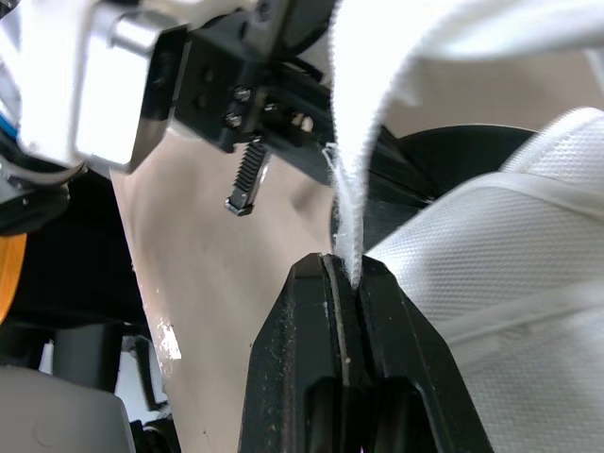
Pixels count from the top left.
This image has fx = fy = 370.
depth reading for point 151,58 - 9 cm
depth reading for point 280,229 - 22 cm
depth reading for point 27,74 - 9 cm
